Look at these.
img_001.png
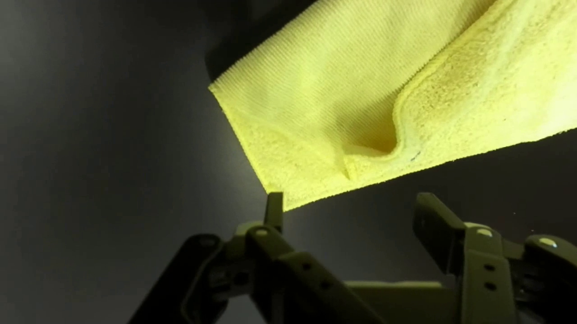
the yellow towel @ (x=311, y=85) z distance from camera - 187 millimeters.
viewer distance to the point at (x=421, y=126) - 207 millimeters.
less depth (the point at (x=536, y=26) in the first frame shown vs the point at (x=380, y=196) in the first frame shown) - The point at (x=536, y=26) in the first frame shown.
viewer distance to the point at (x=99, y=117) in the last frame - 191 millimeters.
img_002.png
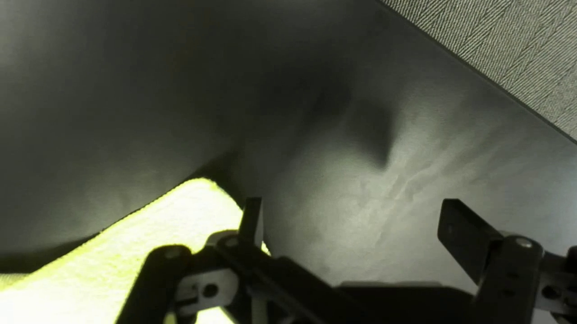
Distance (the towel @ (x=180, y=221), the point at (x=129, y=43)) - 100 millimeters.
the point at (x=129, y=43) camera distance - 165 millimeters.
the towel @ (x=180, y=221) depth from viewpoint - 196 millimeters.
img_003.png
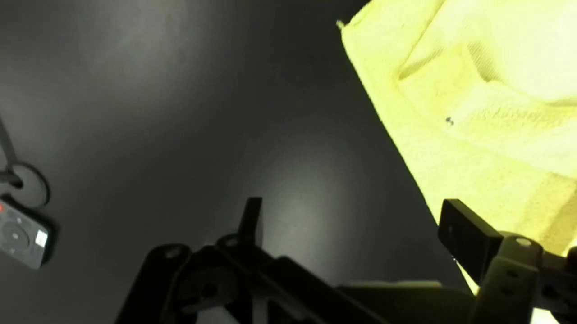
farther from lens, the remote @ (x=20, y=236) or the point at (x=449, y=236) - The remote @ (x=20, y=236).
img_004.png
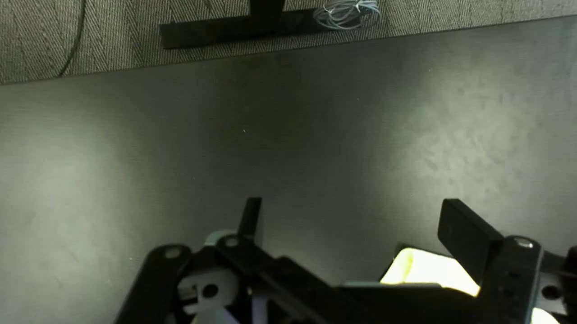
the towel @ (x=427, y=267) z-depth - 457 millimeters.
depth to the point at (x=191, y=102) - 397 millimeters.
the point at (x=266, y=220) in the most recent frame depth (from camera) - 428 millimeters.
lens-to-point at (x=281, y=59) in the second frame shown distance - 173 millimeters.
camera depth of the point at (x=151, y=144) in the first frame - 209 millimeters.
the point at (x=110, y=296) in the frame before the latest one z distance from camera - 443 millimeters.
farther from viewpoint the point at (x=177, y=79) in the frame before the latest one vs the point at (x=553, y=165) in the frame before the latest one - The point at (x=177, y=79) in the frame before the latest one.
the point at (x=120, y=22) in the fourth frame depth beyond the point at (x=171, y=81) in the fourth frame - 682 millimeters.
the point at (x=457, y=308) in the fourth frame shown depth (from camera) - 88 millimeters.
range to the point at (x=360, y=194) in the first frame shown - 275 millimeters.
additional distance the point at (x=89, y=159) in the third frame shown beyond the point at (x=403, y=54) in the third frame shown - 109 millimeters.
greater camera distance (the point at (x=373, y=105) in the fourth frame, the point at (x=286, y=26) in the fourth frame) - The point at (x=286, y=26) in the fourth frame.
